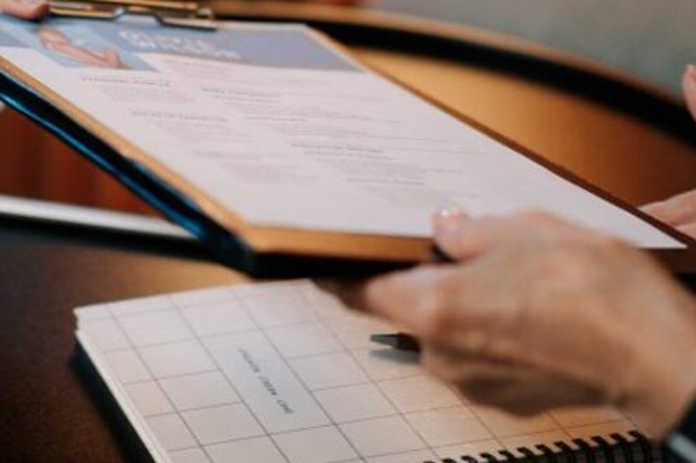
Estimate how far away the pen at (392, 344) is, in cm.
71.1
